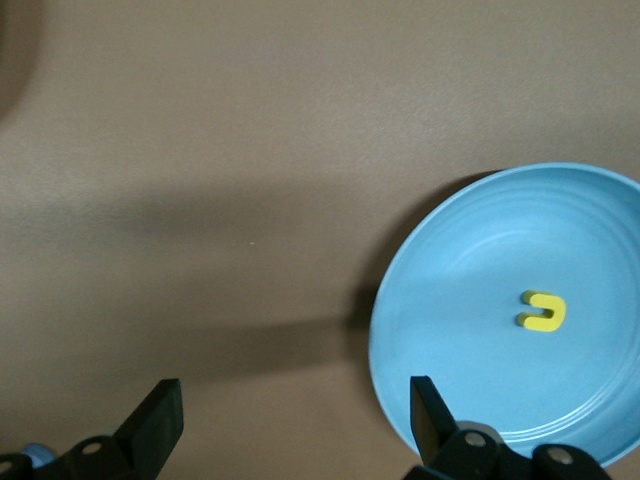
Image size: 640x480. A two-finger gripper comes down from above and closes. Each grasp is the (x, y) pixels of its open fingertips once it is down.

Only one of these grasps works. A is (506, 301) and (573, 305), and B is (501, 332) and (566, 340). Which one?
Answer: A

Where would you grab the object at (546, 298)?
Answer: [[505, 303], [574, 315]]

